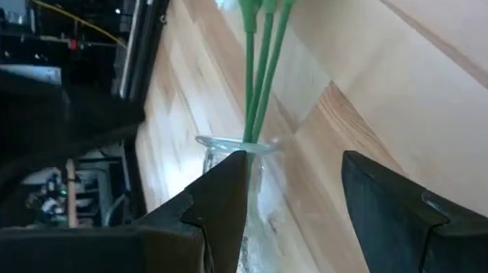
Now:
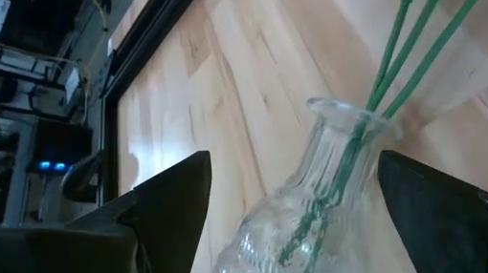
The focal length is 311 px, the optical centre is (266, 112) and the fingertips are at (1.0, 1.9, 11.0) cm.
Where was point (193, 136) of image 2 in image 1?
[178, 164]
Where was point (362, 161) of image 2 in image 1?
[253, 182]
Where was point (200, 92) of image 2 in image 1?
[175, 127]
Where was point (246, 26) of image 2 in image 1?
[190, 63]
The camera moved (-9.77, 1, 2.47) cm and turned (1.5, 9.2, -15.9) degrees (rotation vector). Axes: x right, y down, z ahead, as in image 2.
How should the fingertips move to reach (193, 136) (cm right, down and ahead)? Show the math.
Same point in image 1: (178, 164)
Lens distortion: small
With the camera's turn undone = (178, 164) rotated by (-1.5, -9.2, 15.9) degrees = (108, 141)
Shift in x = 108 - 193 = -85 px
Pixels from centre = 108 - 266 = -158 px
Depth = (focal length * move right - pixels from centre * move ahead) / shift = (311 * (-9.77) - (-158) * 2.47) / (-85) = (-3038.47 - (-390.26)) / (-85) = -2648.21 / (-85) = 31.2 cm
Right of the camera = (x - centre x) * depth / focal length = (193 - 266) * 31.2 / 311 = -7.3 cm
Down from the camera = (y - centre y) * depth / focal length = (136 - 112) * 31.2 / 311 = 2.4 cm
From the fingertips = (right, down, depth) - fingertips = (-7.3, 2.4, 31.2) - (1.0, 1.9, 11.0) = (-8.3, 0.5, 20.2) cm
Is that point where the fingertips would close? no
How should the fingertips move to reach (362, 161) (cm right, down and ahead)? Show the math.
Same point in image 1: (253, 182)
Lens distortion: small
With the camera's turn undone = (253, 182) rotated by (-1.5, -9.2, 15.9) degrees = (182, 179)
Shift in x = 182 - 362 = -180 px
Pixels from centre = 182 - 266 = -84 px
Depth = (focal length * move right - pixels from centre * move ahead) / shift = (311 * (-9.77) - (-84) * 2.47) / (-180) = (-3038.47 - (-207.48)) / (-180) = -2830.99 / (-180) = 15.7 cm
Right of the camera = (x - centre x) * depth / focal length = (362 - 266) * 15.7 / 311 = 4.8 cm
Down from the camera = (y - centre y) * depth / focal length = (161 - 112) * 15.7 / 311 = 2.5 cm
From the fingertips = (right, down, depth) - fingertips = (4.8, 2.5, 15.7) - (1.0, 1.9, 11.0) = (3.8, 0.6, 4.7) cm
Is that point where the fingertips would close? no
